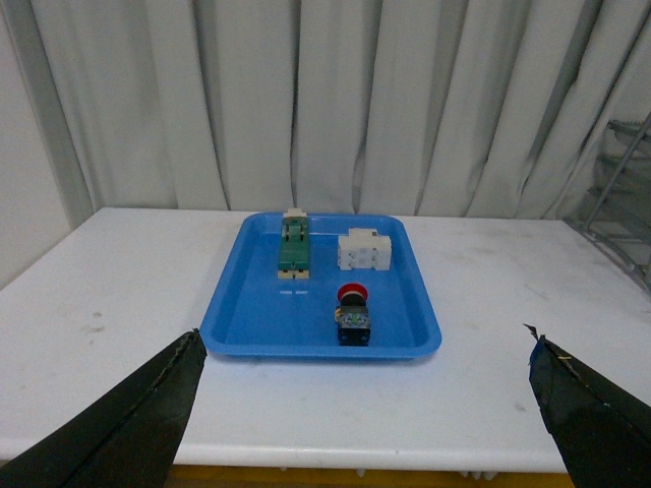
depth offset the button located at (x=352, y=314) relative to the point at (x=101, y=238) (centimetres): -21.7
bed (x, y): not in view
